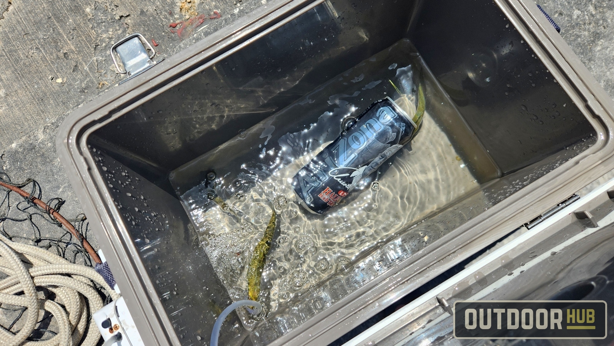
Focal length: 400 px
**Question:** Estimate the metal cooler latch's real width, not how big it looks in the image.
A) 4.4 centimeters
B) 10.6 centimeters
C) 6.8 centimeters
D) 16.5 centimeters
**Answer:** A

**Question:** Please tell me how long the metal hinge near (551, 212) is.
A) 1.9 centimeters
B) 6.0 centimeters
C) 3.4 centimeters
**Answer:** B

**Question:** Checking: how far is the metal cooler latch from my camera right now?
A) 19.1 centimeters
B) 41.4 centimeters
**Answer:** B

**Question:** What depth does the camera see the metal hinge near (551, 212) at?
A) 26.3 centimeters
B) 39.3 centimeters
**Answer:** B

